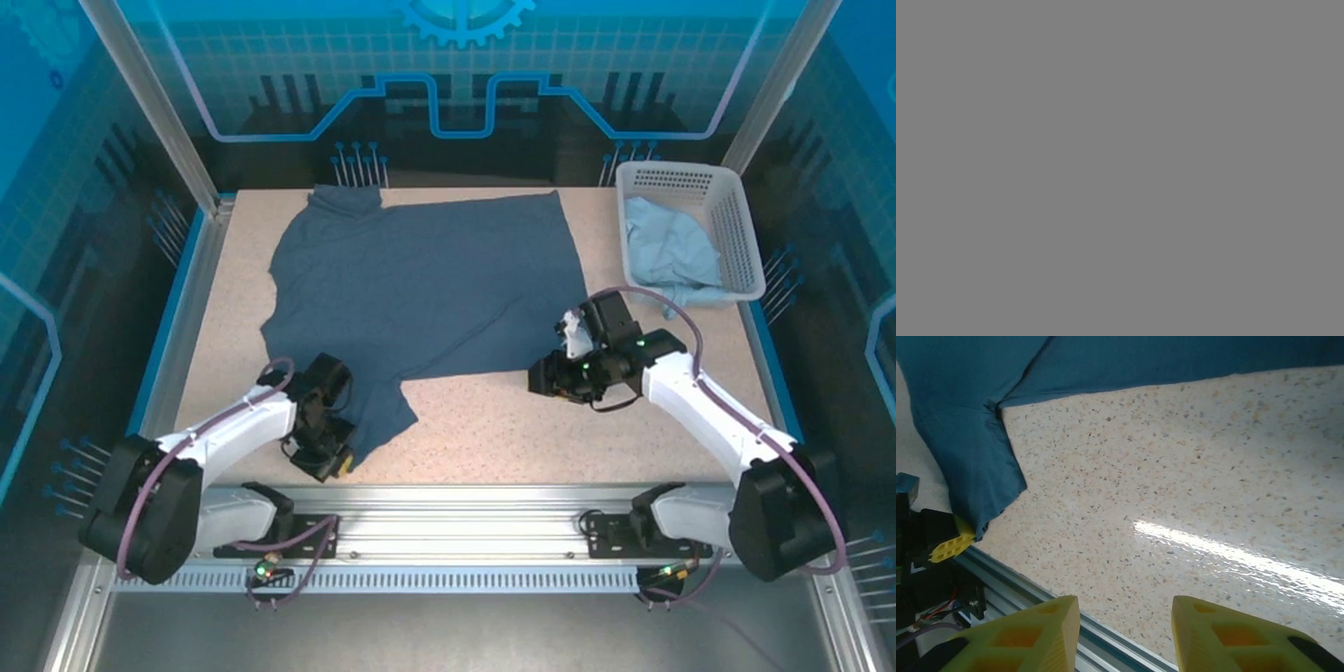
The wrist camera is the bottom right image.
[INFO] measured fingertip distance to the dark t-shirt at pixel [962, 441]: 13.8 in.
